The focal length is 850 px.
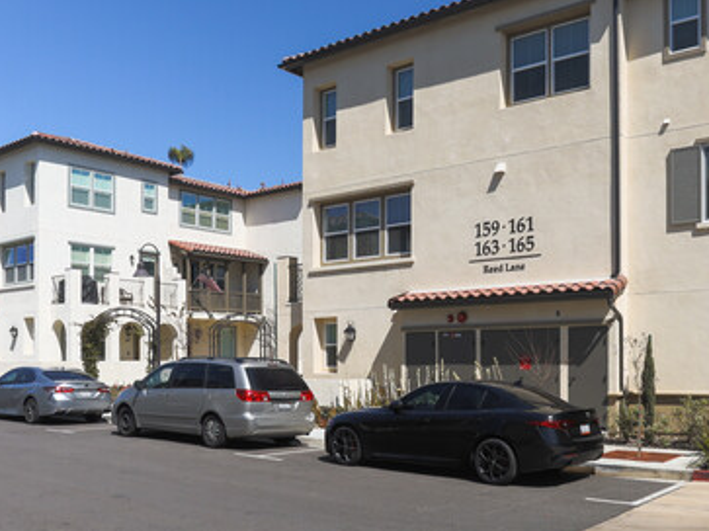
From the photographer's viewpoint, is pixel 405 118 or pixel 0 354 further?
pixel 0 354

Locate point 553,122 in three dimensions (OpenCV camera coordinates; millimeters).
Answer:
(4170, -3003, 17629)

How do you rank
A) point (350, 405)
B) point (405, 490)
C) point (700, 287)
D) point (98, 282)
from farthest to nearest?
point (98, 282) → point (350, 405) → point (700, 287) → point (405, 490)

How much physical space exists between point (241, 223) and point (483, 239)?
23620 millimetres

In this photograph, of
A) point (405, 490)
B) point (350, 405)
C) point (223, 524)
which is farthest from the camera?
point (350, 405)

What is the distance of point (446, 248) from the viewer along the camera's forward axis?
1929cm

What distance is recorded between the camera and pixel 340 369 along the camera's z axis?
2137 centimetres

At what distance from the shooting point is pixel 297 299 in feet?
92.3

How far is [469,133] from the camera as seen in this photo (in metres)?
18.9

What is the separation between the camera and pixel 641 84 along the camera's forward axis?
54.6 feet

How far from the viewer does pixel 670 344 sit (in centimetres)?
1617

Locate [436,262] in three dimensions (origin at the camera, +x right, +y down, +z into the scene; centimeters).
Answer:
(188, -7, 1947)

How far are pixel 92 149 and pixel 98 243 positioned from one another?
12.5ft

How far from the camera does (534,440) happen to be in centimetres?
1159

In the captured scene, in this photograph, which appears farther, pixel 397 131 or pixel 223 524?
pixel 397 131

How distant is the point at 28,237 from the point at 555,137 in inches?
934

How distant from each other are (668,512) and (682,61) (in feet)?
31.4

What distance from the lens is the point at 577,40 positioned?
57.2 feet

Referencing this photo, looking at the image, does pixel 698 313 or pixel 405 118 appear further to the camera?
pixel 405 118

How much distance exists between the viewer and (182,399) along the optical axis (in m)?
17.1

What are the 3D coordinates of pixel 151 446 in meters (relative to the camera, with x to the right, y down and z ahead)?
(-3.87, 3.43, 16.62)

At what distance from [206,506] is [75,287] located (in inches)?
972

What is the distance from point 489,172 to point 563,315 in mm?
3626
